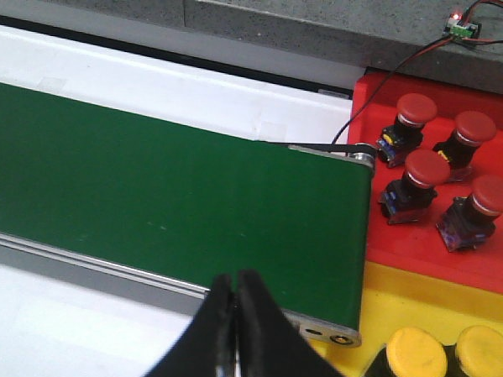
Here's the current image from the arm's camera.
Prompt: right or left: the yellow button at x=416, y=356 position relative to gripper in the photo?
A) left
B) right
Response: B) right

Prompt: Which lateral direction should the end effector move to line up with the small red-capped push button at x=427, y=168?
A) left
B) right
Response: B) right

Prompt: With respect to the camera, is the red plastic tray at x=412, y=247 moved farther or closer when it's brought to the yellow button at x=416, y=356?
A) closer
B) farther
Response: A) closer

Prompt: To keep away from the red plastic tray at x=412, y=247, should the gripper head left or head right?
A) left
B) right
Response: A) left

Prompt: Is the yellow tray at x=400, y=298 located right or left of the gripper in the camera view?
A) right
B) left
Response: A) right

Prompt: Picture-wise, does getting the yellow tray at x=400, y=298 to the small red-capped push button at x=427, y=168 require moving it down or up?
A) up
B) down
Response: A) up

Prompt: The yellow button at x=416, y=356 is the goal: which vertical direction on screen gets the red plastic tray at x=412, y=247 there?
A) down
B) up
Response: A) down

